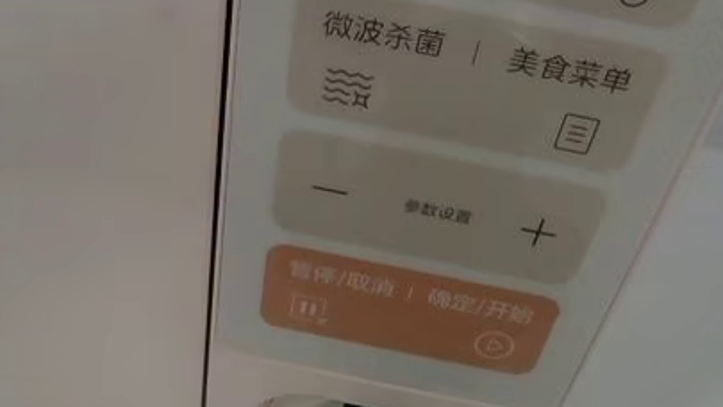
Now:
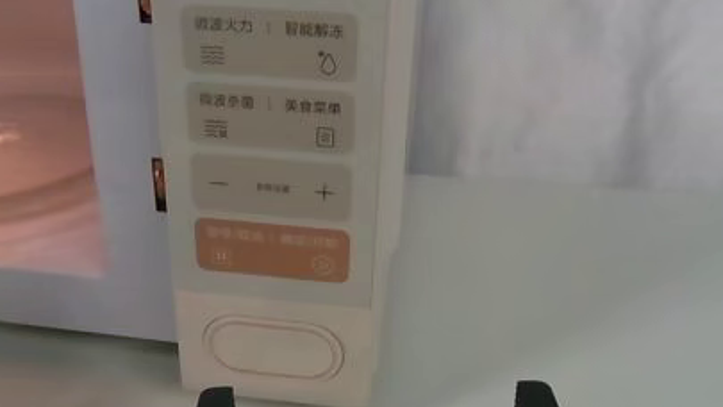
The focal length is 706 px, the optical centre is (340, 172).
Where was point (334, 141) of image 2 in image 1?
[592, 145]
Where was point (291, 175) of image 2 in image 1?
[483, 195]
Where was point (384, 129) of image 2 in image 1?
[700, 132]
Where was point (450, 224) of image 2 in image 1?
hidden
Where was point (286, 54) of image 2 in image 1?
out of view
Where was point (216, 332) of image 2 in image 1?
out of view
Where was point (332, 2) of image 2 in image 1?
out of view
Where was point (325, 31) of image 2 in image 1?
out of view
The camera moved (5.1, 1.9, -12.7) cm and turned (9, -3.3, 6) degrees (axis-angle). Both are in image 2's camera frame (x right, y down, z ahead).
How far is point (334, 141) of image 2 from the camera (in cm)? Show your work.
Match in image 1: (592, 145)
Lens distortion: small
With the camera's turn undone = (592, 145) rotated by (-9, 3.3, -6) degrees = (641, 228)
Shift in x = 641 - 334 = 307 px
Pixels from centre = 641 - 340 = 301 px
Depth = (focal length × move right - pixels from centre × move ahead) / shift = (706 × 5.1 - 301 × (-12.7)) / 307 = (3600.6 - (-3822.7)) / 307 = 7423.3 / 307 = 24.2 cm
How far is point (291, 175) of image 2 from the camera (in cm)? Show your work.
Match in image 1: (483, 195)
Lens distortion: small
With the camera's turn undone = (483, 195) rotated by (-9, 3.3, -6) degrees = (536, 291)
Shift in x = 536 - 291 = 245 px
Pixels from centre = 536 - 340 = 196 px
Depth = (focal length × move right - pixels from centre × move ahead) / shift = (706 × 5.1 - 196 × (-12.7)) / 245 = (3600.6 - (-2489.2)) / 245 = 6089.8 / 245 = 24.9 cm
